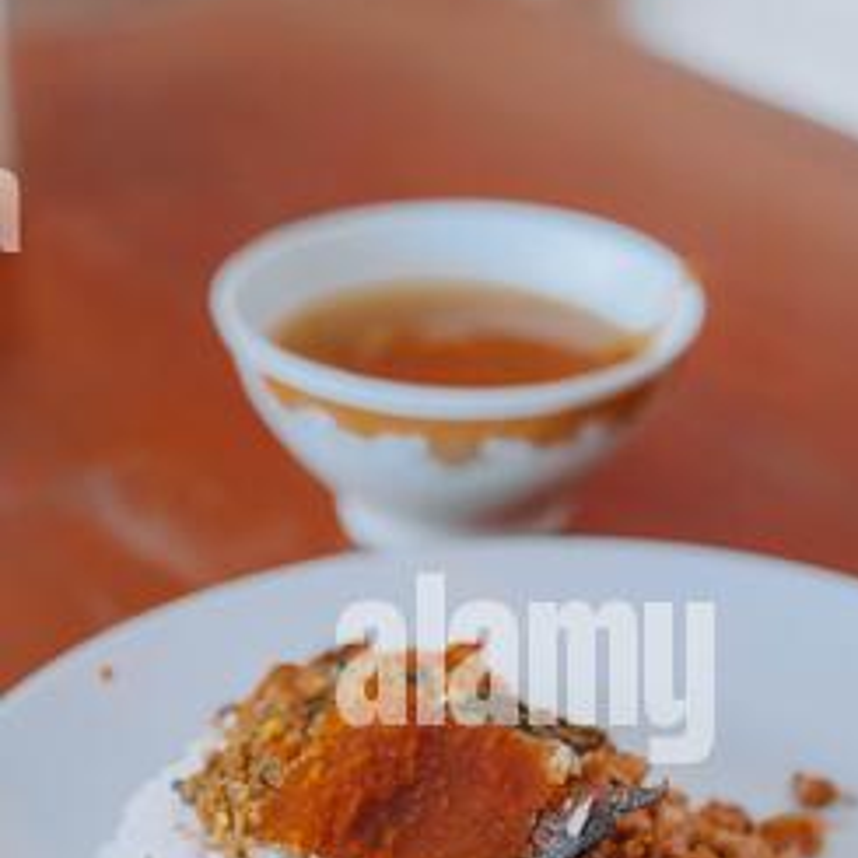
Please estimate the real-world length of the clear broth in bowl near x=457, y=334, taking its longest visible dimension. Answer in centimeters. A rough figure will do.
9 cm.

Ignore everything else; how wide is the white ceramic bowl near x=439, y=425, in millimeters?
108 mm.

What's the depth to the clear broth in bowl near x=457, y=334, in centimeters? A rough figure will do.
81 cm.

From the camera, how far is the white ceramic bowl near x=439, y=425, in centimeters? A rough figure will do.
74 cm.

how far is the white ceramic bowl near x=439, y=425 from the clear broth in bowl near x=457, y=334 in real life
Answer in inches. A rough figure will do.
3 in.

